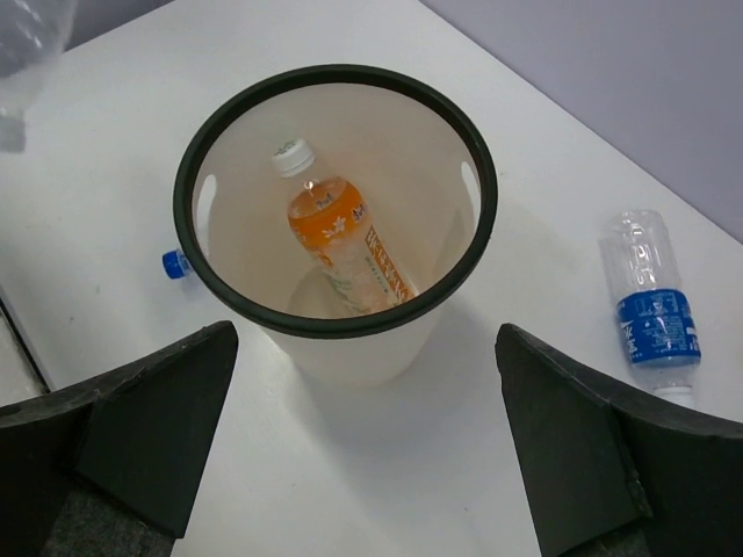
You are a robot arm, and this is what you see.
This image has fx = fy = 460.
The orange bottle at pixel 331,223, as compared with the blue label at pixel 656,322, is found further to the left in the image.
The answer for where the orange bottle at pixel 331,223 is vertically in the image relative to the blue label at pixel 656,322 is up.
